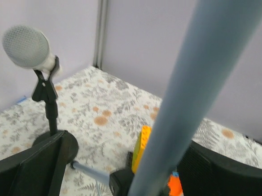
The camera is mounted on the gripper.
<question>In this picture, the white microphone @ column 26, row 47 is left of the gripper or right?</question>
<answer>Left</answer>
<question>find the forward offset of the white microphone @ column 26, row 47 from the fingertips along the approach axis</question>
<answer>About 10.5 centimetres</answer>
